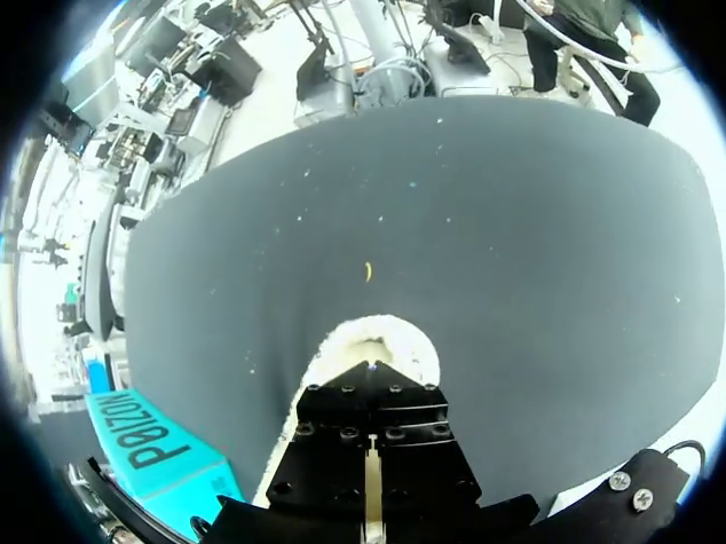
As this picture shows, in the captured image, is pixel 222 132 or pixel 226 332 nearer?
pixel 226 332

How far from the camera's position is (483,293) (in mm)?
148

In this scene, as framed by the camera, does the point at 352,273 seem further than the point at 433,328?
Yes

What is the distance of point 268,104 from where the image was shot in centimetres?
130.8

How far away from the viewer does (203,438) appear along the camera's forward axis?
8.73 inches

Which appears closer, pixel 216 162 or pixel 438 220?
pixel 438 220

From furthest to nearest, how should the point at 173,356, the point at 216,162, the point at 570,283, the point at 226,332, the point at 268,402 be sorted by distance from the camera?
the point at 216,162 > the point at 173,356 > the point at 226,332 > the point at 268,402 > the point at 570,283

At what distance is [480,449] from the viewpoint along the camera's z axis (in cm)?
13.2

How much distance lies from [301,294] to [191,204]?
23.4 centimetres

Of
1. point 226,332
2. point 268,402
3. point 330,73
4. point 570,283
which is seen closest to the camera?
point 570,283

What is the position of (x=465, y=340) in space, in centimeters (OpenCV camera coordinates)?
(6.9, 4.6, 14.9)

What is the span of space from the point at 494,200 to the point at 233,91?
2162 millimetres

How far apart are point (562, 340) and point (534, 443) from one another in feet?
0.286

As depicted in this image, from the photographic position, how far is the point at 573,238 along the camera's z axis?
0.420 ft

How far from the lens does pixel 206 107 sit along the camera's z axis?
1.213 m

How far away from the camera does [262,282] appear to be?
0.671 ft

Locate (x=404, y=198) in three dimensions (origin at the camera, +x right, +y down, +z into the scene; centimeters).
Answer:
(3.1, -5.4, 17.2)

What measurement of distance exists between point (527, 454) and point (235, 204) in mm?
366

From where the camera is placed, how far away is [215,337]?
0.220 metres

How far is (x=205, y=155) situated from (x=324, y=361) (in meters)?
1.883

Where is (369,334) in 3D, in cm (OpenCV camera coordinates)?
(0.3, 3.2, 12.2)

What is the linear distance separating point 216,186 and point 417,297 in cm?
26.8

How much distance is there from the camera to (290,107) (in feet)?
4.025
